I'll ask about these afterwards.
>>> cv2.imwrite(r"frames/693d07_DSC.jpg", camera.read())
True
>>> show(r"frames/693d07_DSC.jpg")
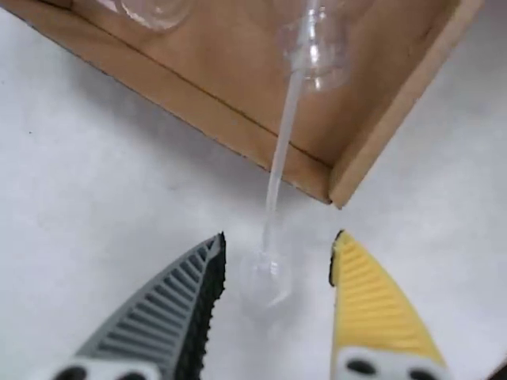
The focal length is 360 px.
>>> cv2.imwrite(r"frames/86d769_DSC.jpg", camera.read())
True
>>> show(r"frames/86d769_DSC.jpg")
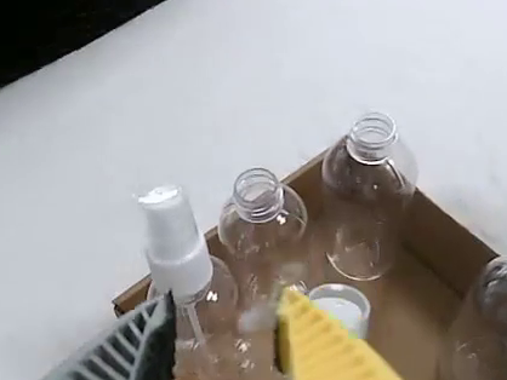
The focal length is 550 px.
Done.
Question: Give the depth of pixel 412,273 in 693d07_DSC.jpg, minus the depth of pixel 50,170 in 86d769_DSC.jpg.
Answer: -24.2 cm.

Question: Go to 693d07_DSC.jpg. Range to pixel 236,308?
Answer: About 18.5 cm.

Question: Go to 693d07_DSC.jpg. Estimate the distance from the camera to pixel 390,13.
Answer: About 14.9 cm.

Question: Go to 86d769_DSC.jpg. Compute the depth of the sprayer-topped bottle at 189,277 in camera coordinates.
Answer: About 19.5 cm.

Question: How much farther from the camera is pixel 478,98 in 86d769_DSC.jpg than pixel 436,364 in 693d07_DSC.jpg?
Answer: 31.2 cm.

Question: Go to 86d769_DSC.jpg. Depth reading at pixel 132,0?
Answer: About 61.0 cm.

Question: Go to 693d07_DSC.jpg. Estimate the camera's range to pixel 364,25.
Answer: About 15.3 cm.

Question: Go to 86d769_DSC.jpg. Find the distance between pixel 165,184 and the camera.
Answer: About 37.8 cm.

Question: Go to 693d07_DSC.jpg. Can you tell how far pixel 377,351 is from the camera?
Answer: About 7.9 cm.

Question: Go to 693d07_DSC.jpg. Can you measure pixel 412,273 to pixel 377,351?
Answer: About 9.1 cm.

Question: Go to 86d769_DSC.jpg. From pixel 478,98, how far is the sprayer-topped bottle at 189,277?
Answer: About 27.6 cm.

